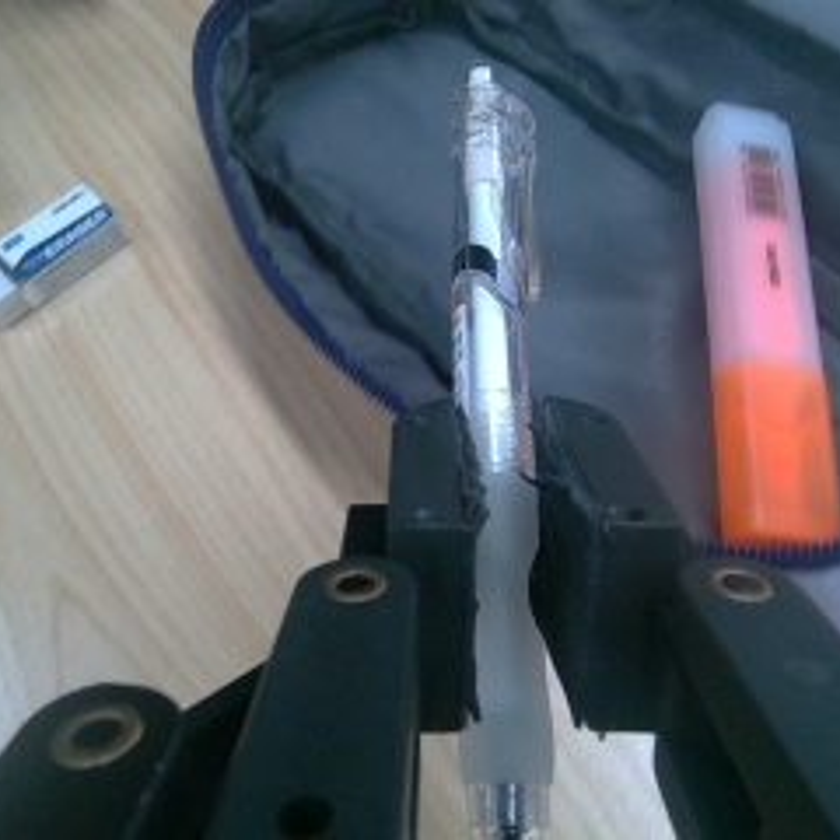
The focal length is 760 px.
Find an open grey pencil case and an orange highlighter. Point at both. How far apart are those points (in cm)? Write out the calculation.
Open grey pencil case: pixel (673, 159), depth ≈ 21.8 cm
Orange highlighter: pixel (764, 334), depth ≈ 17.4 cm
Gap in the image plane ≈ 5.6 cm
Depth gap = 21.8 - 17.4 = 4.4 cm
Straight-line distance = √(gap in the image plane² + depth gap²) = √(5.6² + 4.4²) = 7.1 cm
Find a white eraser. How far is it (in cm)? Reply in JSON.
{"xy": [47, 257], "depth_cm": 20.4}
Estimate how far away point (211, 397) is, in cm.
19.8
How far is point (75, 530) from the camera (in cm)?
18.3
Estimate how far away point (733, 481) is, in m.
0.16
